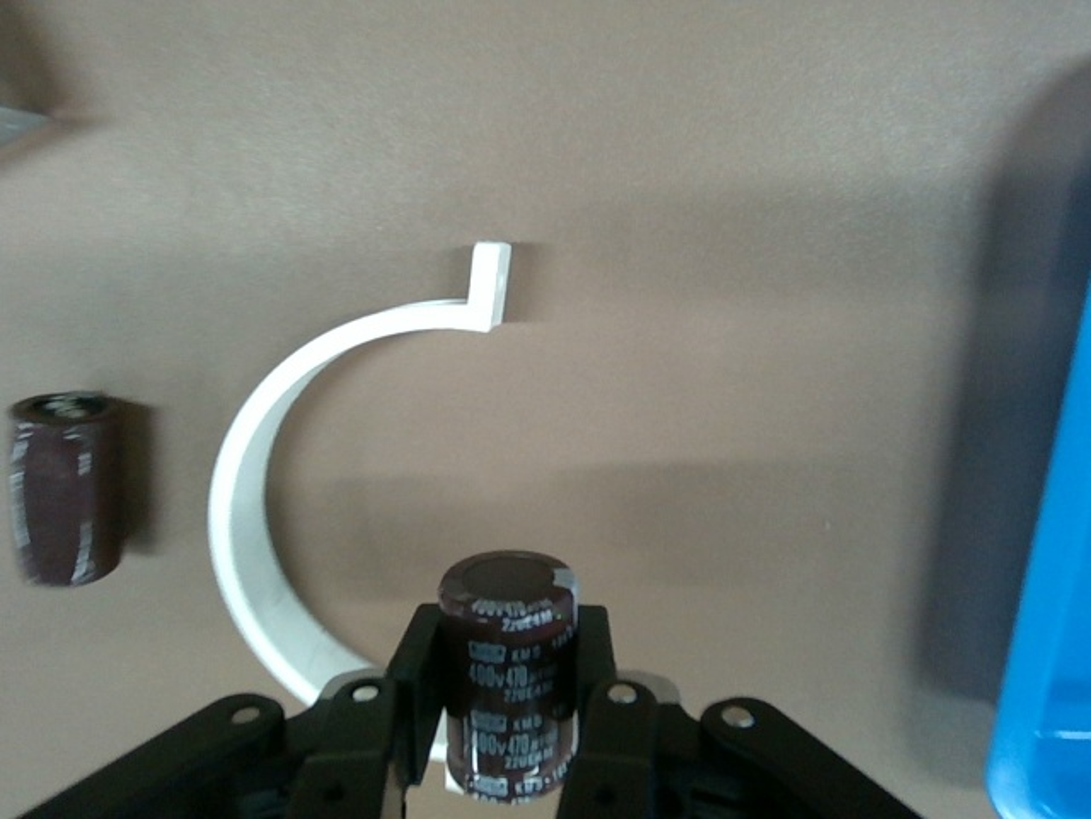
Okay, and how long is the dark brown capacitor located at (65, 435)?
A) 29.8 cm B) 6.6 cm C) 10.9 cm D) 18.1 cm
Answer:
B) 6.6 cm
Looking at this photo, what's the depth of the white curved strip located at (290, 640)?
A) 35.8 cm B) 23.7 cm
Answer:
B) 23.7 cm
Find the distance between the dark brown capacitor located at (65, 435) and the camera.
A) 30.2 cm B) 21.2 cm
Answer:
B) 21.2 cm
